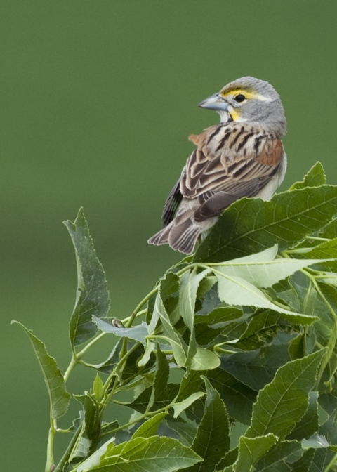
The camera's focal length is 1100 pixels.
the bird near (227, 162) depth from viewpoint:
68 centimetres
the surface at (174, 282)/the surface at (252, 95) farther from lens:
the surface at (252, 95)
distance camera to the surface at (239, 293):
41 centimetres
the surface at (302, 378) camera depth:
41 centimetres
